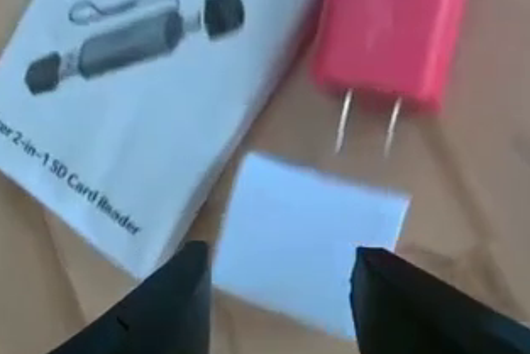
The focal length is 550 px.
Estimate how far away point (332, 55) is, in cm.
13.7
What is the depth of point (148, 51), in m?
0.167
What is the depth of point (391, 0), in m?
0.131
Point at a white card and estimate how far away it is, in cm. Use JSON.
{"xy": [305, 215], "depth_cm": 14.4}
